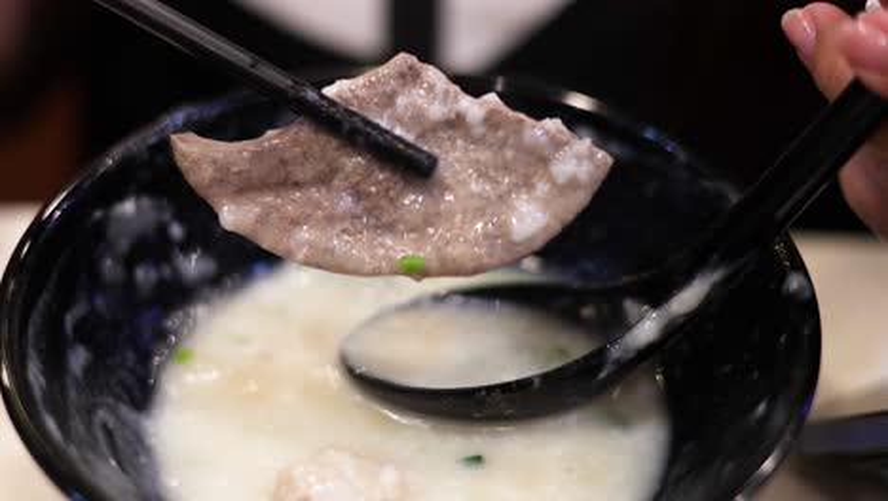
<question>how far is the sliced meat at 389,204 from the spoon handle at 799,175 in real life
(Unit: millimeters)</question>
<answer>85</answer>
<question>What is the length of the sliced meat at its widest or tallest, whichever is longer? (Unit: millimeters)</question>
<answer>87</answer>
